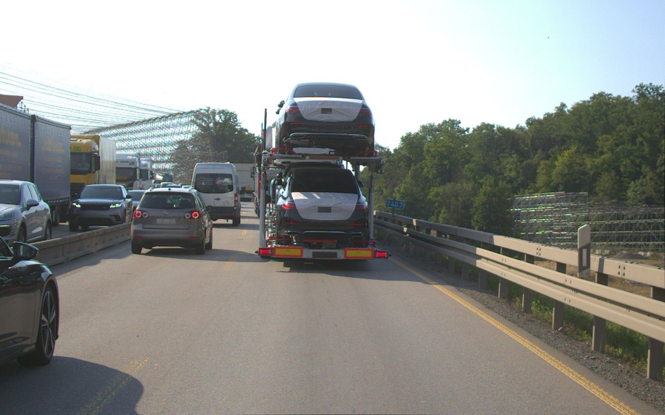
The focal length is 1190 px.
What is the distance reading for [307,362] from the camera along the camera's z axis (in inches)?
415

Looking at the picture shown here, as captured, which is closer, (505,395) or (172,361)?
(505,395)

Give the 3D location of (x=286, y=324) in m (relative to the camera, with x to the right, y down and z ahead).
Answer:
(-0.50, 1.37, 13.51)

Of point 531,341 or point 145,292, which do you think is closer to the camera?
point 531,341

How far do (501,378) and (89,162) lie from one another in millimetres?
48108

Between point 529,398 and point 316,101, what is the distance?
558 inches

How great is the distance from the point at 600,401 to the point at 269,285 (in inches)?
421

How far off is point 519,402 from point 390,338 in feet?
12.6

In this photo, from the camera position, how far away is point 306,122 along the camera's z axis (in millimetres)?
22371

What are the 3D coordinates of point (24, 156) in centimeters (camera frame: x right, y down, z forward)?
(-955, -146, 3707)

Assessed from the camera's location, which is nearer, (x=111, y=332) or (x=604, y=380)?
(x=604, y=380)

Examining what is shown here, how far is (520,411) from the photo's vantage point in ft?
27.3

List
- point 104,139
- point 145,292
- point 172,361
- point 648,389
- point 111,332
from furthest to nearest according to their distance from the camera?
point 104,139
point 145,292
point 111,332
point 172,361
point 648,389

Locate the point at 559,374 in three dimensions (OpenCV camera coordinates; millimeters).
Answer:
(1936, 1439, 10011)

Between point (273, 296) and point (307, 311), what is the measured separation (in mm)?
2014

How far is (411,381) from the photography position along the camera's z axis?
951cm

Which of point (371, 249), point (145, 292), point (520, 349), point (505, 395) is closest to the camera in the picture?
point (505, 395)

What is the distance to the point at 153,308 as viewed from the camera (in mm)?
15087

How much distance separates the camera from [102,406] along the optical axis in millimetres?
8282

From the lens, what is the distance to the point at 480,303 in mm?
16405

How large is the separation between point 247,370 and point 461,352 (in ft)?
7.85

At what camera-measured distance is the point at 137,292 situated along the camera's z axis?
1726cm

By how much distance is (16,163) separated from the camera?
118 ft
